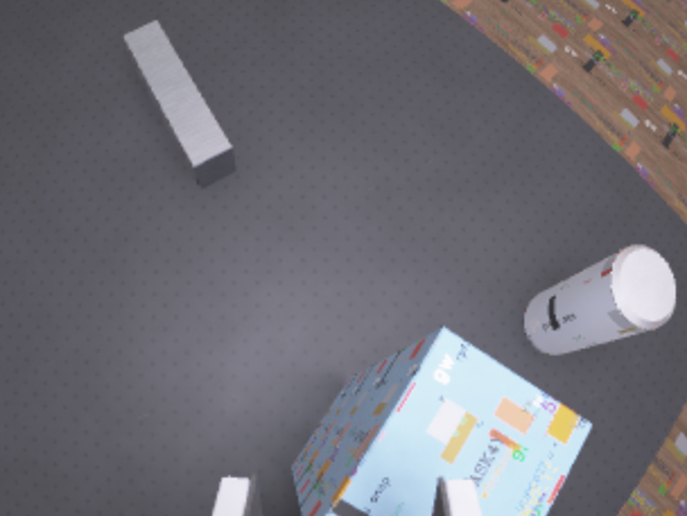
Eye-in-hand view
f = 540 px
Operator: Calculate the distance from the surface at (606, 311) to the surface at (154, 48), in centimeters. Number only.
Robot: 39
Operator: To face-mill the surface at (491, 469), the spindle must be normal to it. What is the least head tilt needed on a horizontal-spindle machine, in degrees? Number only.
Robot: 90
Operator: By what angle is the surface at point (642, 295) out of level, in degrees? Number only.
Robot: 0
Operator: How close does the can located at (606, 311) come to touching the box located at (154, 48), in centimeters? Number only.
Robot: 26
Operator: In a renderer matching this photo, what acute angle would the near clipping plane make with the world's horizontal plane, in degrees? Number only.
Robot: 18
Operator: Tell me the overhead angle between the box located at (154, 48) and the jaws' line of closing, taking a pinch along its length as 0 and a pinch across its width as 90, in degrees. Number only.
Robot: 57
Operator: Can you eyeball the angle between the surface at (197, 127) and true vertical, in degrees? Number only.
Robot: 90
